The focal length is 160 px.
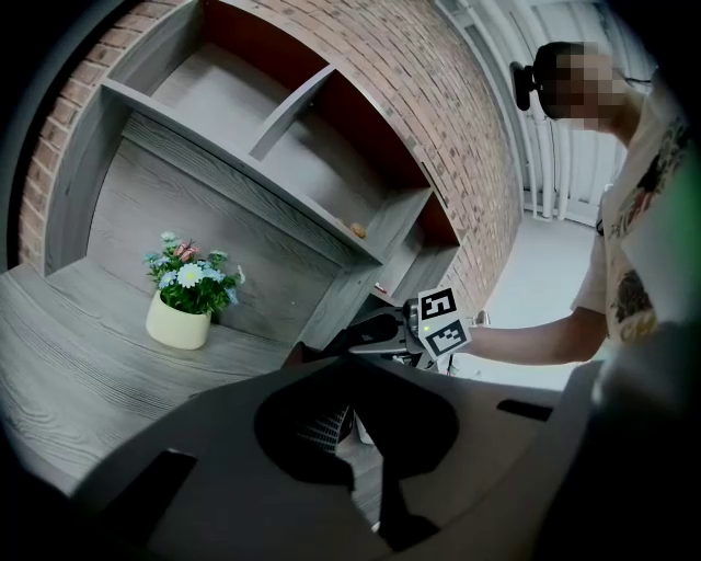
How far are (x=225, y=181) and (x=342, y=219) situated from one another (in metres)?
0.27

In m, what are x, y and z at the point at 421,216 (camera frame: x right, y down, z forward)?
(0.224, -0.188, 0.472)

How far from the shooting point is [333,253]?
1.330 feet

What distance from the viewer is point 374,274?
346 millimetres

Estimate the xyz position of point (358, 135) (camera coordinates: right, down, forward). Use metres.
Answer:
(0.022, -0.308, 0.294)

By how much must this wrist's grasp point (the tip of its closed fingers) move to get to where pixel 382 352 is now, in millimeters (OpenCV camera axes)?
(43, 60, 124)

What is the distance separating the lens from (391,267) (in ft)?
1.78

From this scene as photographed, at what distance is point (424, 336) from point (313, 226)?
299mm

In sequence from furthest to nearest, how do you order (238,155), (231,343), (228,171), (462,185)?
(462,185)
(231,343)
(228,171)
(238,155)

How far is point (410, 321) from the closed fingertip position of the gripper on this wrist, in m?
0.17

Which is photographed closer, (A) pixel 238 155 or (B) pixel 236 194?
(A) pixel 238 155

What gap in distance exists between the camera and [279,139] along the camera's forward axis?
0.875ft

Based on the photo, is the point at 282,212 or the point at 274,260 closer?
the point at 282,212

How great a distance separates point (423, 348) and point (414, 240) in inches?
16.78

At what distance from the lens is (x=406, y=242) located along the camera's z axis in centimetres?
53.6

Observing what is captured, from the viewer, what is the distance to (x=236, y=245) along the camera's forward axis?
1.000 feet

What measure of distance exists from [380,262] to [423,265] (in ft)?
0.95

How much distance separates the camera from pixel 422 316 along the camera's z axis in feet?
0.74

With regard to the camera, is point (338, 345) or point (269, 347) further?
point (269, 347)

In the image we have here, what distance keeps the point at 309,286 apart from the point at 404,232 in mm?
265

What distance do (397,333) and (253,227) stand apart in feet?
1.12

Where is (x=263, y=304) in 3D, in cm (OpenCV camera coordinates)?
(-21.0, 6.6, 37.9)

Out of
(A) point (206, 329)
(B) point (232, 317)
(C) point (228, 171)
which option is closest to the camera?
(C) point (228, 171)

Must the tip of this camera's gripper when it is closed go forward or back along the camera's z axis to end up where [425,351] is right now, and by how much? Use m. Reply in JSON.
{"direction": "forward", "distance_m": 0.102}

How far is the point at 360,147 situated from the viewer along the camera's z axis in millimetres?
330

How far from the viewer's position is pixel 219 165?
21.9cm

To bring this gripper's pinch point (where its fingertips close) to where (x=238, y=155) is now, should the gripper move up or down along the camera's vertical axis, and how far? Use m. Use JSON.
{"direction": "up", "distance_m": 0.205}
